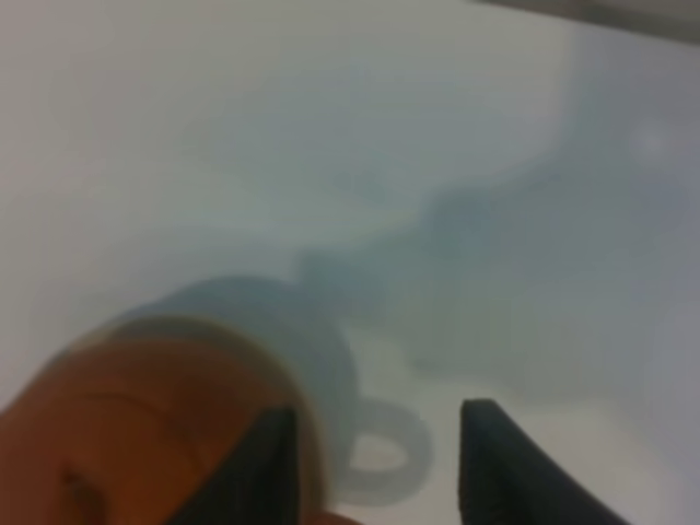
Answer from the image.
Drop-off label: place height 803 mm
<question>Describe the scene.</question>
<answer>A blurry close view shows a rounded orange-brown object at the lower left on a pale surface. Soft shadows fall across the surface, including one shaped like a loop. Two dark gripper fingers reach in from the bottom edge.</answer>
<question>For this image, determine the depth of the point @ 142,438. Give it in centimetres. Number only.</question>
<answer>16.0</answer>
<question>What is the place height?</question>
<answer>803 mm</answer>
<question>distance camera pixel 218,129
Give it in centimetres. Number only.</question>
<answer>23.7</answer>
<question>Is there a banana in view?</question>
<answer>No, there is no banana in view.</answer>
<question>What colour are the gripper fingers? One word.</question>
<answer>Black</answer>
